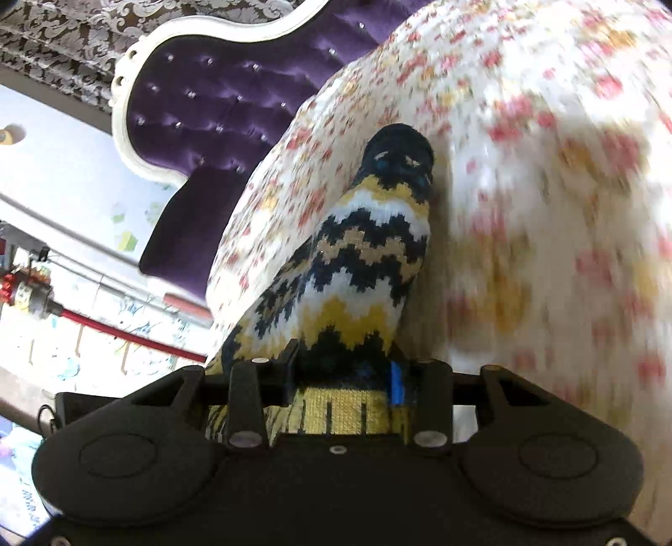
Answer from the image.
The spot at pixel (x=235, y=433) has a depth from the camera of 5.8 cm.
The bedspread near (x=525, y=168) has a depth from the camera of 14.0 cm.
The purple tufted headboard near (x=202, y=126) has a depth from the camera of 65.9 cm.
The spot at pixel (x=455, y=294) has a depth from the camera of 15.1 cm.
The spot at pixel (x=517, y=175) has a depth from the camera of 14.3 cm.
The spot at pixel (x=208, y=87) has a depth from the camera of 59.3 cm.
